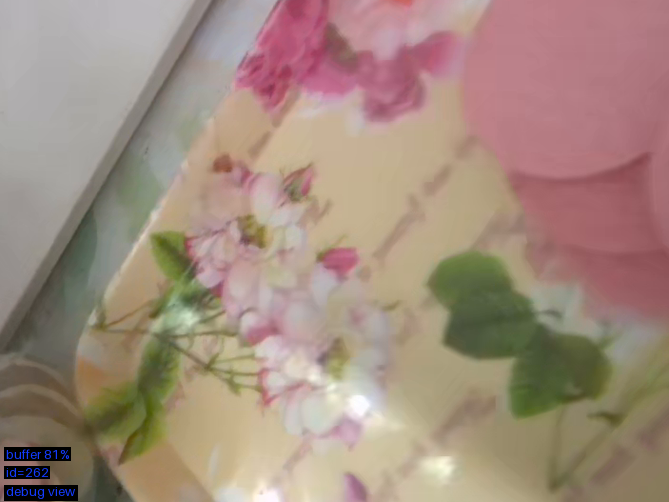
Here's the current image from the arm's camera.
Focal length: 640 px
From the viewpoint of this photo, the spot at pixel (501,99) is 14.6 centimetres away.
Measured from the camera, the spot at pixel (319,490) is 16.3 centimetres away.
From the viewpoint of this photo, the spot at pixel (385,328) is 16.0 centimetres away.
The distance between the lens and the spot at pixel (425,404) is 15.6 centimetres.
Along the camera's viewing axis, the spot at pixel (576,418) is 14.7 centimetres out.
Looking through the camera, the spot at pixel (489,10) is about 14.8 centimetres away.
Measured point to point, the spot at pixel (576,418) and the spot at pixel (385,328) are 4.0 centimetres apart.
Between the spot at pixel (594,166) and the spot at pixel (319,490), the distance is 8.9 centimetres.
